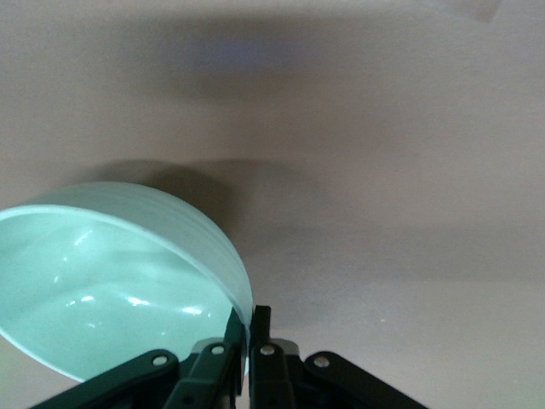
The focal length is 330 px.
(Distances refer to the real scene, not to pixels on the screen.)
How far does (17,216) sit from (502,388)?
0.330m

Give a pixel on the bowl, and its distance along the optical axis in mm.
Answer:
(102, 290), 181 mm

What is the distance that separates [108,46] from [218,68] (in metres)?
0.051

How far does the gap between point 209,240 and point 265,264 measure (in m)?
0.080

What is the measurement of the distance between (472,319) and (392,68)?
0.171 meters

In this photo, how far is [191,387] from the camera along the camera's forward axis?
0.299 feet

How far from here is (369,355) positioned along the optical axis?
24.3cm

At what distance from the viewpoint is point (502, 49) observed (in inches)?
5.15

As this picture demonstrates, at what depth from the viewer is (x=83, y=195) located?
0.400 feet

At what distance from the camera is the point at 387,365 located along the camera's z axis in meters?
0.247

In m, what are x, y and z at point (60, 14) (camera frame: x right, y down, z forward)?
(-0.093, -0.083, 0.142)

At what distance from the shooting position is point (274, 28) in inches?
5.36

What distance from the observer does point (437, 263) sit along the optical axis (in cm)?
19.1

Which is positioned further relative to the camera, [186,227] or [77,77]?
[77,77]

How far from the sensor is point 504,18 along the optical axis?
4.93 inches

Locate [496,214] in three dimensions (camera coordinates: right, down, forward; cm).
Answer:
(11.6, 0.4, 17.0)

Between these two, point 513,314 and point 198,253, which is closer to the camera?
point 198,253

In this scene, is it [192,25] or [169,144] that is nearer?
[192,25]
